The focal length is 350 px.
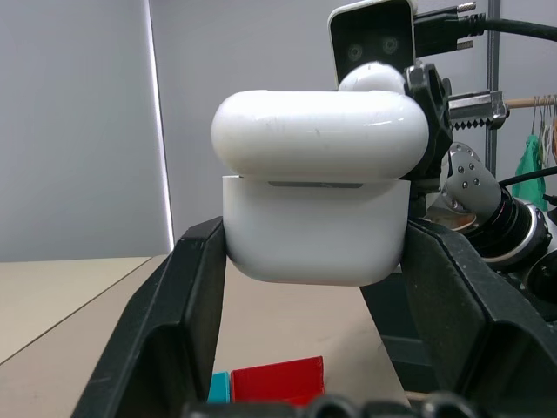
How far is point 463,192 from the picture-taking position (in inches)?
9.96

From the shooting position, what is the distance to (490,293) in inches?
2.43

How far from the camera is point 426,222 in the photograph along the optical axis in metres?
0.089

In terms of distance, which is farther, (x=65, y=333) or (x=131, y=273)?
(x=131, y=273)

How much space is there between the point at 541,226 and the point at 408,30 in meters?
0.205

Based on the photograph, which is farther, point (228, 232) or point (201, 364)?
point (228, 232)

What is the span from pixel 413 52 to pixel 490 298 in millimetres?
151

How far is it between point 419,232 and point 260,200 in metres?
0.041

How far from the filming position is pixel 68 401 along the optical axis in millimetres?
266

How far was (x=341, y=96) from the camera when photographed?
76mm

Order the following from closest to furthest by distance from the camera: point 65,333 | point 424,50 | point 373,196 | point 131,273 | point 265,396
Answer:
point 373,196, point 424,50, point 265,396, point 65,333, point 131,273

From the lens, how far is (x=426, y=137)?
0.250 ft

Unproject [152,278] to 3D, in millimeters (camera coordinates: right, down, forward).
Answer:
(-25, 14, 69)

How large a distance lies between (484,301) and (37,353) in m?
0.417

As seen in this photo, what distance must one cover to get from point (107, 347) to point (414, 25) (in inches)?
7.53

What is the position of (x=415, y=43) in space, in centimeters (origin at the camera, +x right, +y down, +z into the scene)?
(7.2, -8.7, 17.5)

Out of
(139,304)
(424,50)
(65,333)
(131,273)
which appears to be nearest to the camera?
(139,304)

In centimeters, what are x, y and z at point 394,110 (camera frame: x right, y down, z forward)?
(2.5, -2.1, 7.2)

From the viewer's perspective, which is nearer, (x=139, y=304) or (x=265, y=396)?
(x=139, y=304)

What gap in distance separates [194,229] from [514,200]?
281 millimetres

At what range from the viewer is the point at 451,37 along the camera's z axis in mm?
171

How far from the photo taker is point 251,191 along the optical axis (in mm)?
89

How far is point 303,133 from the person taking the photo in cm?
7.4
